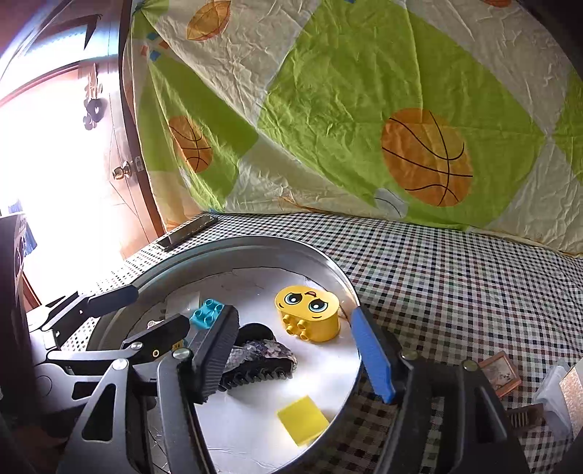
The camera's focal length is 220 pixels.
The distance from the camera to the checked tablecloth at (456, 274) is 24.7 cm.
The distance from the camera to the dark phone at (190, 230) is 49.9 cm.
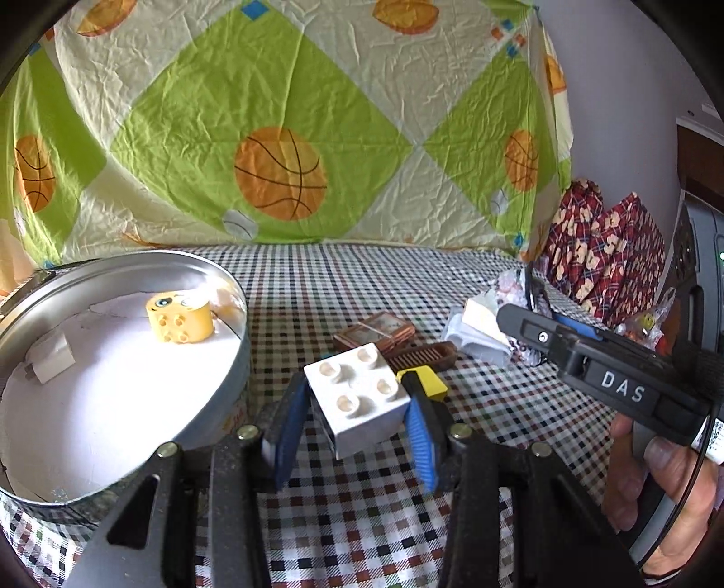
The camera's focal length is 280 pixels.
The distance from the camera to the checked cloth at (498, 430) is 18.0 cm.
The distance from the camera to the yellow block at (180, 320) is 19.8 cm.
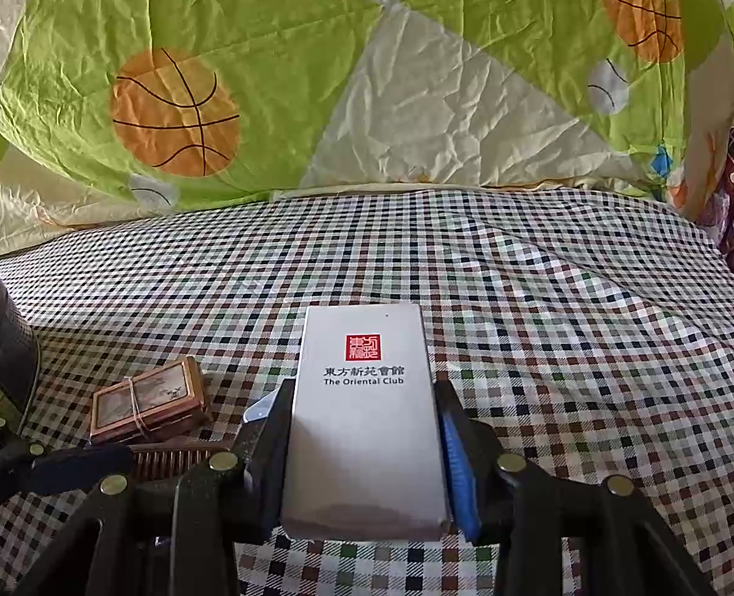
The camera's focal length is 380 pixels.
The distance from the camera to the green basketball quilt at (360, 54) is 31.2 cm.
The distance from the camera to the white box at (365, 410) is 10.1 cm.
